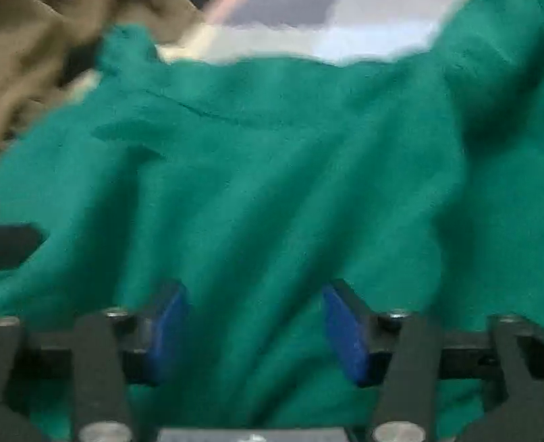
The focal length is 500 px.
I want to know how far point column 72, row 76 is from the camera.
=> 52.4 cm
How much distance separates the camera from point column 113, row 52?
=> 40.5 cm
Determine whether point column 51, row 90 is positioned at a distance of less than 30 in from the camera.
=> Yes
